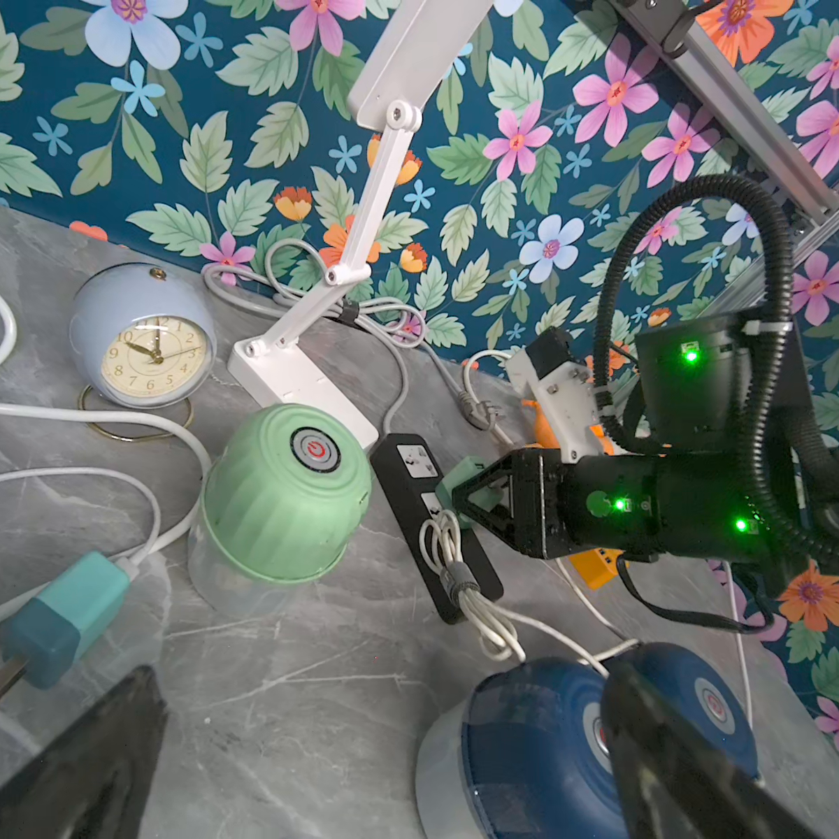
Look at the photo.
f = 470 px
[request] do i go right to grab the teal adapter?
[reply] No
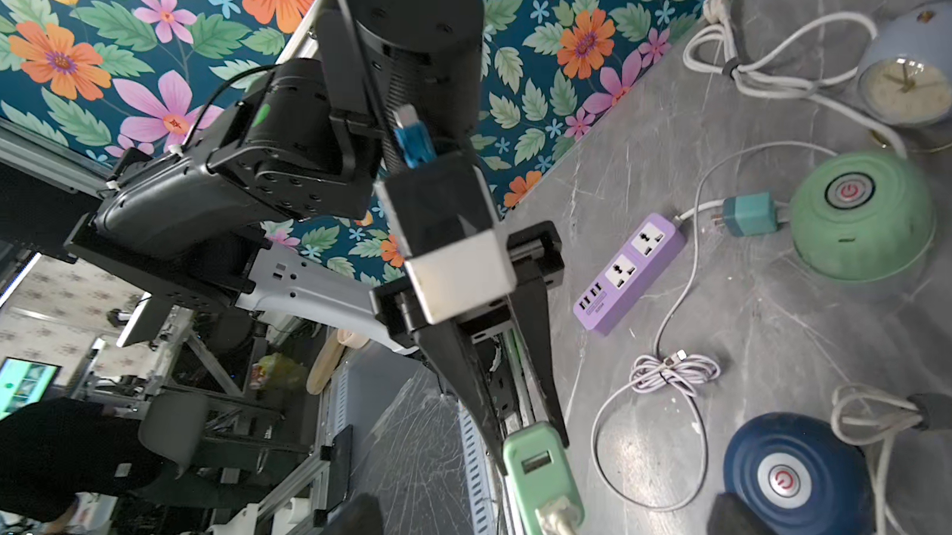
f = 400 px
[request] do i go right to grab the purple power strip?
[reply] Yes
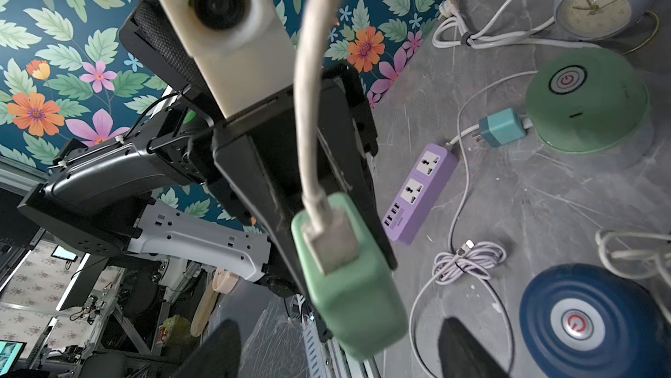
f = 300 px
[request] do i go right to grab the green grinder?
[reply] Yes
